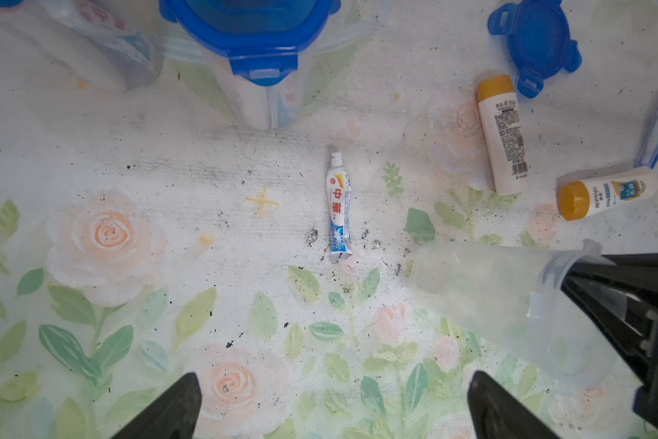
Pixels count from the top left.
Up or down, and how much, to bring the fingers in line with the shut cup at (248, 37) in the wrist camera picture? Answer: Estimate: 108 mm up.
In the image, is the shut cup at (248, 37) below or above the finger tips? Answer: In the image, the shut cup at (248, 37) is above the finger tips.
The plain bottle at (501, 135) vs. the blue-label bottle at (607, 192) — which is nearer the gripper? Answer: The plain bottle sits closer.
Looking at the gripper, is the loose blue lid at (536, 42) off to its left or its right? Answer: The answer is right.
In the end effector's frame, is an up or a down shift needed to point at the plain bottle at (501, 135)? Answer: In gripper coordinates, the vertical direction toward the plain bottle at (501, 135) is up.
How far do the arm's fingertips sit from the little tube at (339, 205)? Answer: 192 mm away.
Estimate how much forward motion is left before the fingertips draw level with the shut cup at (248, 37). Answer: 91 mm along the approach axis.
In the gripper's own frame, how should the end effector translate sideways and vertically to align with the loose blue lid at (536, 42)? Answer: It's 232 mm right and 132 mm up in the gripper's frame.
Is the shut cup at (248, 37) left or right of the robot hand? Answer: Easy: left.
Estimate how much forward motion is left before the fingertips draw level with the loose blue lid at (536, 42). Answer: 315 mm or so.
